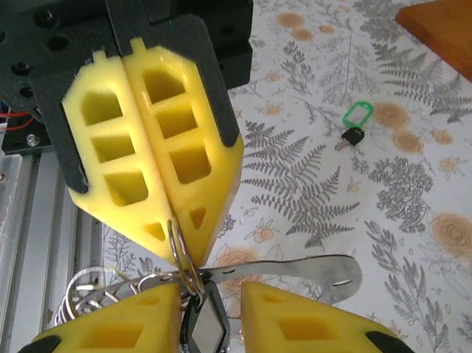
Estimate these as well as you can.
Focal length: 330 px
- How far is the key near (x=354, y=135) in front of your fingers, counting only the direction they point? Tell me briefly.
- The key near (x=354, y=135): 26.0 centimeters.
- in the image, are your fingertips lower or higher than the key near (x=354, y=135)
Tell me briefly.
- The fingertips are lower in the image.
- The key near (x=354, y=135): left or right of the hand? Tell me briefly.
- Pretty sure it's right.
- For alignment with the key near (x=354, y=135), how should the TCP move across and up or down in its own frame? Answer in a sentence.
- The gripper should go 15.7 centimeters to the right and 3.6 centimeters down.
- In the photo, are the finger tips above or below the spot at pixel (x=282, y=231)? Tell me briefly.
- In the photo, the finger tips are below the spot at pixel (x=282, y=231).
